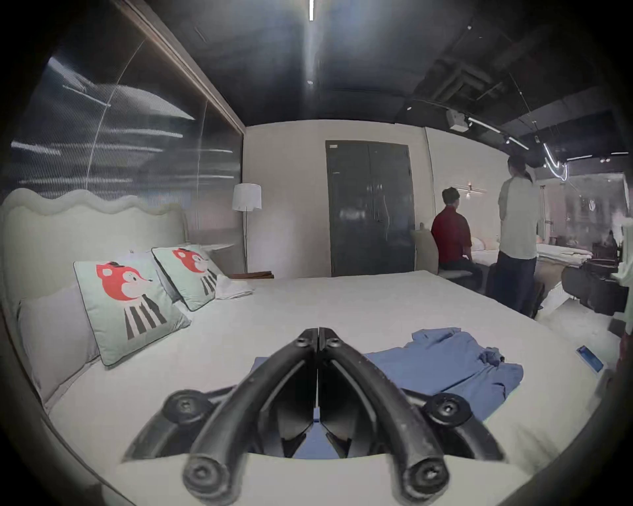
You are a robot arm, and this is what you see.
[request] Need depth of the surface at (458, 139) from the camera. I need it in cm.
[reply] 257.7
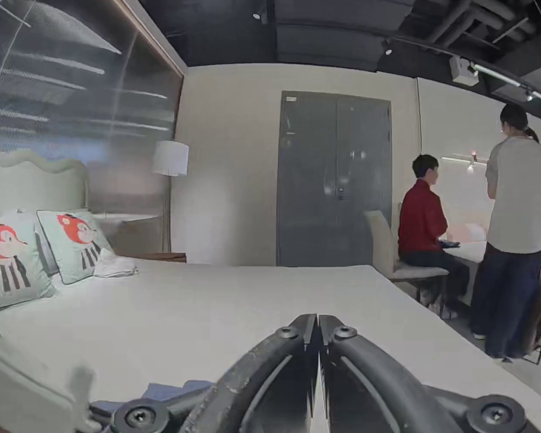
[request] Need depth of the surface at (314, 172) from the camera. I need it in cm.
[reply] 285.0
